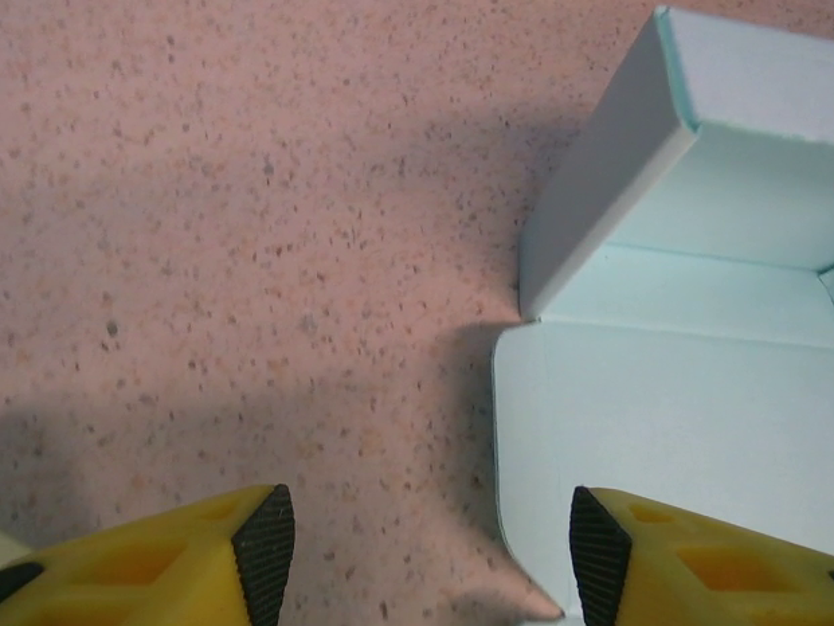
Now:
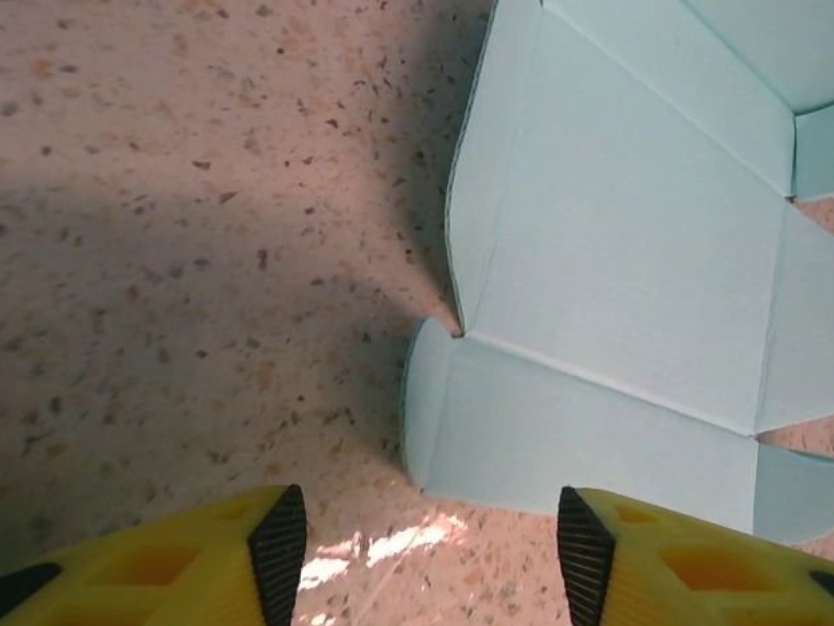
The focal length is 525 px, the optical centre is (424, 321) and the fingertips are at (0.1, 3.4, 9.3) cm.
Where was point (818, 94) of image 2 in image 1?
[830, 254]
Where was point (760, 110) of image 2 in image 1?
[779, 290]
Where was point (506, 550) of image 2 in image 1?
out of view
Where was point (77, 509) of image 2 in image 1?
out of view
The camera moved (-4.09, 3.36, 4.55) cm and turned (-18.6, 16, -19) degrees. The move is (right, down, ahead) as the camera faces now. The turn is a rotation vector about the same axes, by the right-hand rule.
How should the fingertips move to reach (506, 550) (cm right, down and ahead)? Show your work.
In image 1: out of view, so can't triangulate
Depth by eye ≈ 14.0 cm
Right of the camera = (x - centre x) · depth / focal length = (506 - 424) · 14.0 / 525 = 2.2 cm
Down from the camera = (y - centre y) · depth / focal length = (550 - 321) · 14.0 / 525 = 6.1 cm
From the fingertips = (right, down, depth) - fingertips = (2.2, 6.1, 14.0) - (0.1, 3.4, 9.3) = (2.1, 2.7, 4.7) cm
Is that point where the fingertips would close? no
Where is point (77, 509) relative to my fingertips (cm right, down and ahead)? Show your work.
In image 1: out of view, so can't triangulate
Depth by eye ≈ 9.3 cm
Right of the camera = (x - centre x) · depth / focal length = (77 - 424) · 9.3 / 525 = -6.1 cm
Down from the camera = (y - centre y) · depth / focal length = (509 - 321) · 9.3 / 525 = 3.3 cm
From the fingertips = (right, down, depth) - fingertips = (-6.1, 3.3, 9.3) - (0.1, 3.4, 9.3) = (-6.2, -0.1, 0.0) cm
Is that point where the fingertips would close? no
